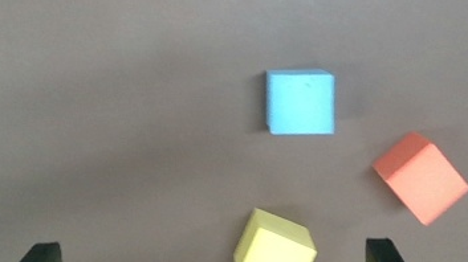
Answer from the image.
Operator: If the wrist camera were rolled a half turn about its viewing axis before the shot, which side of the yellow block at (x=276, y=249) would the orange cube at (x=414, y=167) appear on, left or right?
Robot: left
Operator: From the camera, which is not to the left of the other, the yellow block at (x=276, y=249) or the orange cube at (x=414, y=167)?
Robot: the orange cube
